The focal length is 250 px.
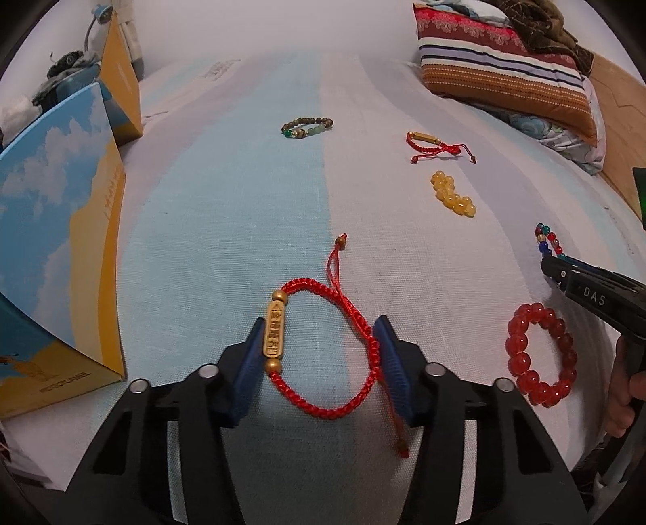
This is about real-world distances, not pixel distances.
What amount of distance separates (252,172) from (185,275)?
107 mm

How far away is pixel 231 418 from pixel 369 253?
0.372 feet

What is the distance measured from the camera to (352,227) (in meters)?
0.156

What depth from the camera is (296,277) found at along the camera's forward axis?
0.431 ft

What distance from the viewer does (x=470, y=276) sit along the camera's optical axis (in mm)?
137

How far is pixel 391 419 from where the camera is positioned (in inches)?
3.50

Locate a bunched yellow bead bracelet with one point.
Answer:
[452,193]

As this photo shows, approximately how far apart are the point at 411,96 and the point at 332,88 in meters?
0.202

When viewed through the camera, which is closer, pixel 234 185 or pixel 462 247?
pixel 462 247

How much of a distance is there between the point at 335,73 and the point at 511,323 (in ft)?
2.492

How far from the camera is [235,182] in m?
0.184

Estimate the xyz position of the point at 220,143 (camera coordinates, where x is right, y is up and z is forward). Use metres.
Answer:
(-0.111, 0.135, 0.235)

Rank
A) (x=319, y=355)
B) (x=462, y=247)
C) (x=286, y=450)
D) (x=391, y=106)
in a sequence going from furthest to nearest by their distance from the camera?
(x=391, y=106)
(x=462, y=247)
(x=319, y=355)
(x=286, y=450)

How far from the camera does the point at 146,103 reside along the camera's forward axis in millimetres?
469

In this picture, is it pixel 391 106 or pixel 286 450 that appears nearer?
pixel 286 450

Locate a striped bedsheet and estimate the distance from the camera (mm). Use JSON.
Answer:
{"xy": [242, 209], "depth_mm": 163}

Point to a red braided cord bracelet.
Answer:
(323, 351)

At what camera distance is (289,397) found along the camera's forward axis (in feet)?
0.303

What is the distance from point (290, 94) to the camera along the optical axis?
394mm

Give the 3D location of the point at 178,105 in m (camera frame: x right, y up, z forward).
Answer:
(-0.318, 0.356, 0.399)
